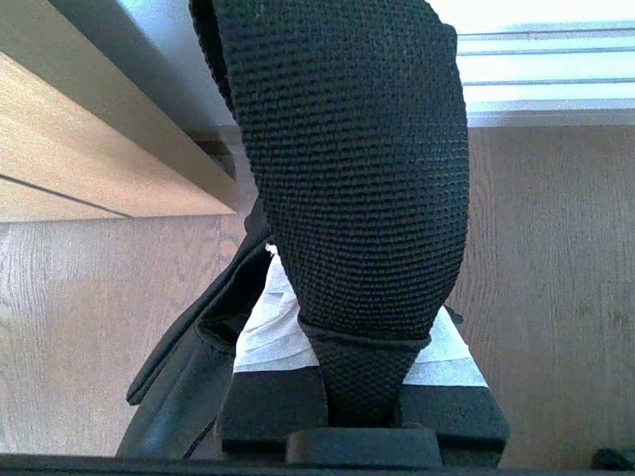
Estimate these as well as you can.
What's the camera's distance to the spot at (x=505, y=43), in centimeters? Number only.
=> 55.4
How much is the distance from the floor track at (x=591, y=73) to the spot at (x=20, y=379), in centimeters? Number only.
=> 85.2
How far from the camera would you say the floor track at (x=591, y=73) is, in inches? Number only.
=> 21.6
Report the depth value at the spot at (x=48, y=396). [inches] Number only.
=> 22.4
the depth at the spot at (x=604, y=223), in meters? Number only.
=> 0.600
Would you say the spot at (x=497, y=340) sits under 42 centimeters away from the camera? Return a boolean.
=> False
